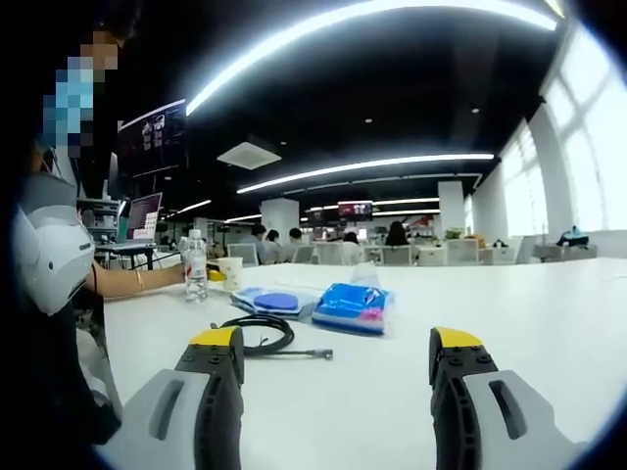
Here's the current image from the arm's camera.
Operator: Could you estimate how far pixel <245, 162> is from the camera?
Robot: Measured from the camera, pixel <245, 162> is 3.64 m away.
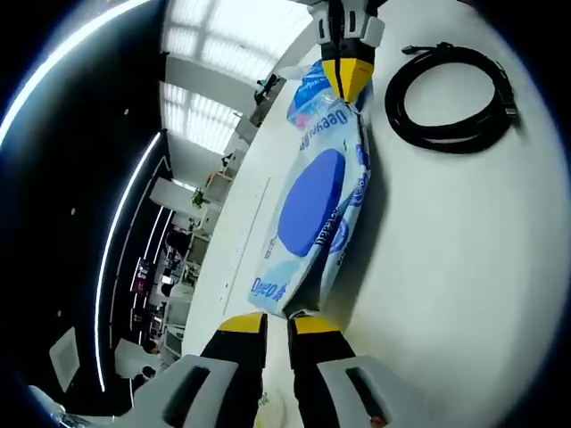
Operator: Could you estimate how far pixel <196, 78> is from the camera?
Robot: Measured from the camera, pixel <196, 78> is 1.94 m away.
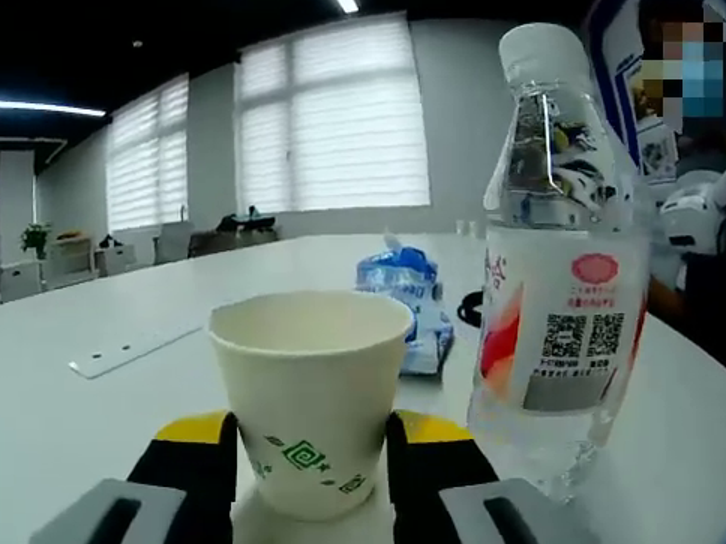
Operator: Could you estimate how far pixel <536, 303> is from the camera?
Robot: Measured from the camera, pixel <536, 303> is 0.07 m away.
